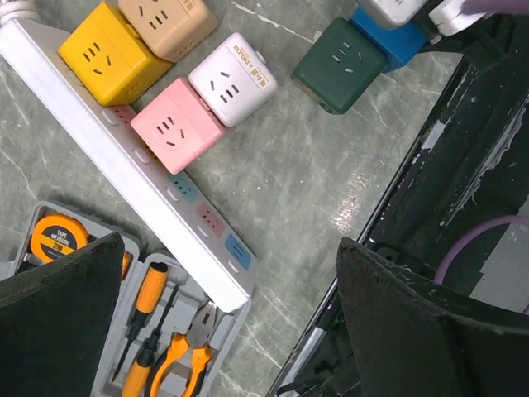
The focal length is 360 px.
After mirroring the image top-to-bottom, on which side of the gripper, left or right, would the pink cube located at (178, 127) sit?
left
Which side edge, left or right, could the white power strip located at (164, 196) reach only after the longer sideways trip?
right
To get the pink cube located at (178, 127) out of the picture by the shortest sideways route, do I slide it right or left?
left
